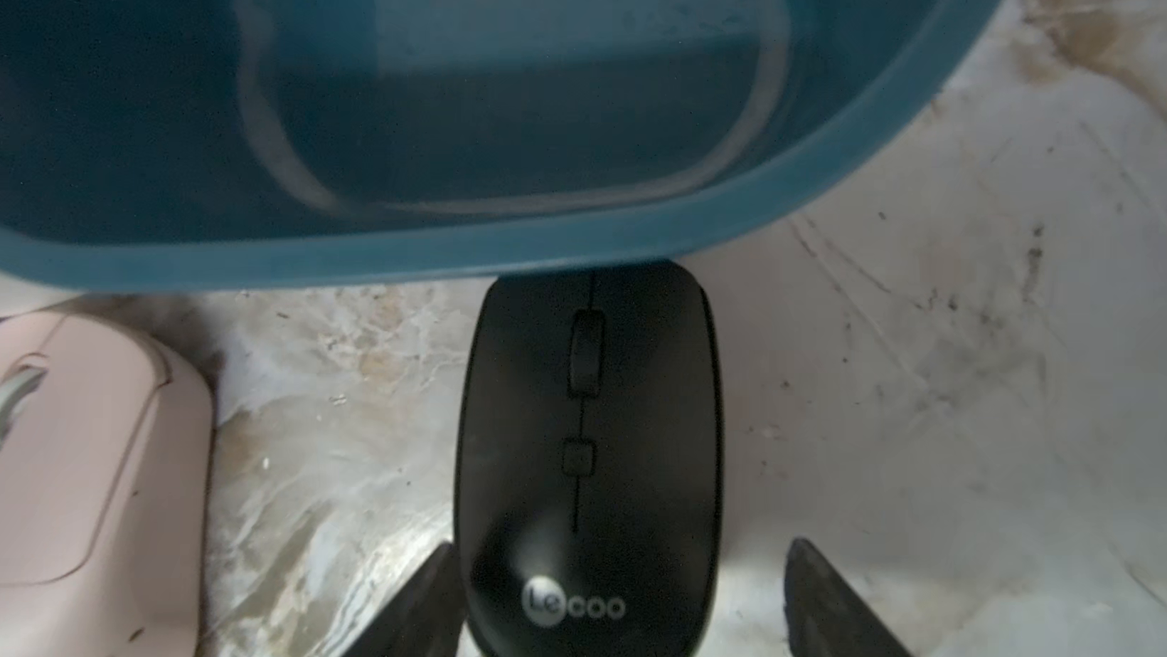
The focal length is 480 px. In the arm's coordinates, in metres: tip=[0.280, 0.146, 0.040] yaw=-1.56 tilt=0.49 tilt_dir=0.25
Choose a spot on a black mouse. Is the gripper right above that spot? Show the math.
Black mouse: at (587, 463)
Going straight down, the gripper lands at: (627, 570)
Offset right in the image ≈ -0.008 m
Offset up in the image ≈ 0.020 m
Image right, in the arm's axes = (cos(yaw), sin(yaw)) = (cos(-1.56), sin(-1.56)) = (0.011, -1.000)
Image up, in the arm's axes = (-sin(yaw), cos(yaw)) = (1.000, 0.011)
Move = offset right · image right + offset up · image up = -0.008 · (0.011, -1.000) + 0.020 · (1.000, 0.011) = (0.020, 0.008) m
Goal = tip + move = (0.280, 0.146) + (0.020, 0.008) = (0.300, 0.154) m
Length of the move = √(0.020² + 0.008²) = 0.022 m
Lined up (within 0.02 m)? 0.022 ≥ 0.02, so no
